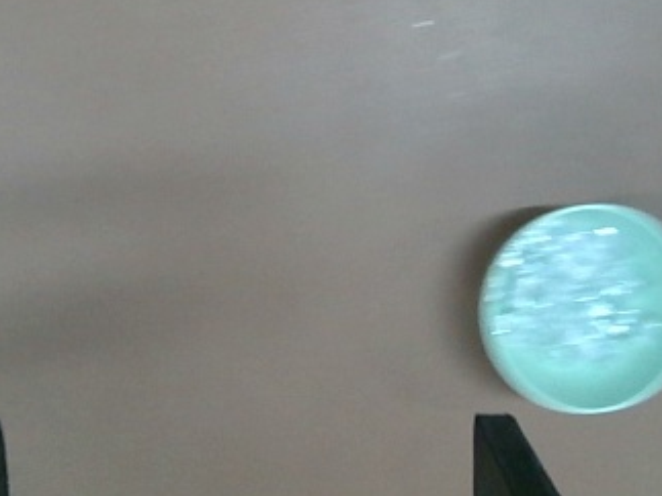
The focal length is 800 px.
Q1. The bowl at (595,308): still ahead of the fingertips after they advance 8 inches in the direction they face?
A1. yep

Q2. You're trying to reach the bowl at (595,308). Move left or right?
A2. right

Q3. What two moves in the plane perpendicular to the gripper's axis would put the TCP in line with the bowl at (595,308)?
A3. right 8.6 inches, down 3.7 inches

